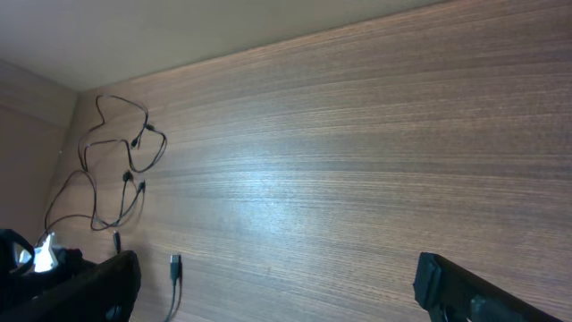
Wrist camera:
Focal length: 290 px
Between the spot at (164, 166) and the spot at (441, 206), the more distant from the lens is the spot at (164, 166).
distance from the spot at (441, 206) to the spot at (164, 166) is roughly 48.5 centimeters
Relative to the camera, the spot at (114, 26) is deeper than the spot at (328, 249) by 15.1 centimeters.
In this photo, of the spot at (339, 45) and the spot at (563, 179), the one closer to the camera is the spot at (563, 179).
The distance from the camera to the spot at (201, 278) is 46.0 centimeters.
